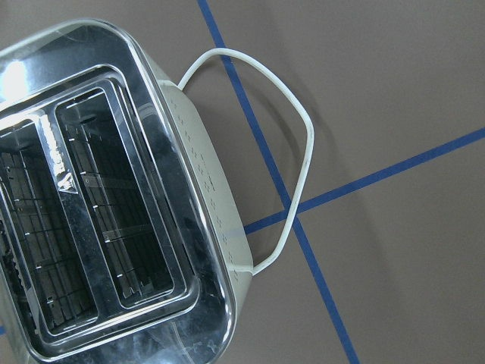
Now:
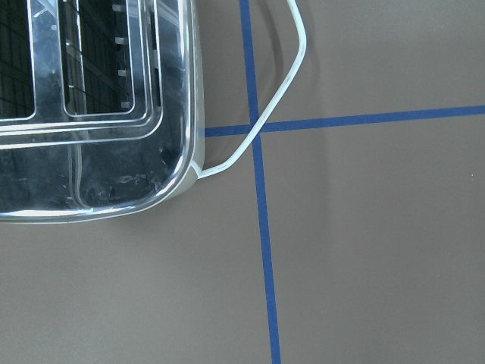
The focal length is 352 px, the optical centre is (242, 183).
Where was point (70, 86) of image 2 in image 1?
[119, 276]
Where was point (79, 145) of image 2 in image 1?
[140, 333]
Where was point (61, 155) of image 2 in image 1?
[128, 344]
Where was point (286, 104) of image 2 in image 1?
[313, 180]
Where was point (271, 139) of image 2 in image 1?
[309, 216]
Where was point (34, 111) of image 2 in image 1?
[98, 313]
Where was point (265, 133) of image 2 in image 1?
[301, 213]
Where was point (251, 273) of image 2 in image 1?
[332, 351]
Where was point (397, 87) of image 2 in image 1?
[417, 128]
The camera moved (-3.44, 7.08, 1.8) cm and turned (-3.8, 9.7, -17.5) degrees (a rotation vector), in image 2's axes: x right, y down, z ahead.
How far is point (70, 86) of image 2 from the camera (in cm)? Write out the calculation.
Same point in image 1: (119, 276)
Lens distortion: small
Without the rotation = (119, 276) rotated by (3.8, -9.7, 17.5) degrees = (29, 205)
Parallax in y = 205 − 86 = 119 px
Pixels from centre = 205 − 183 = 22 px
Depth = (focal length × move down − pixels from centre × move ahead) ÷ parallax = (352 × 7.08 − 22 × 1.8) ÷ 119 = (2492.16 − 39.6) ÷ 119 = 2452.56 ÷ 119 = 20.6 cm
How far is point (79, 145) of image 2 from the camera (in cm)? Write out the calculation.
Same point in image 1: (140, 333)
Lens distortion: small
Without the rotation = (140, 333) rotated by (3.8, -9.7, 17.5) degrees = (35, 268)
Parallax in y = 268 − 145 = 123 px
Pixels from centre = 268 − 183 = 85 px
Depth = (focal length × move down − pixels from centre × move ahead) ÷ parallax = (352 × 7.08 − 85 × 1.8) ÷ 123 = (2492.16 − 153) ÷ 123 = 2339.16 ÷ 123 = 19.0 cm
